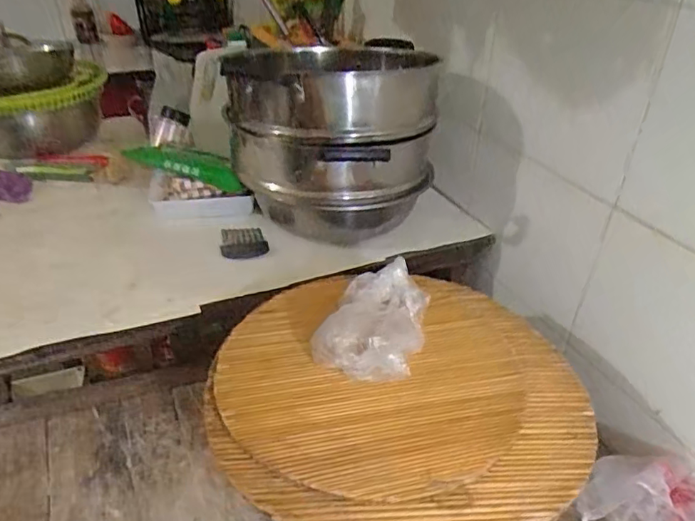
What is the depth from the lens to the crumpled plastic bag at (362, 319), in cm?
68.2
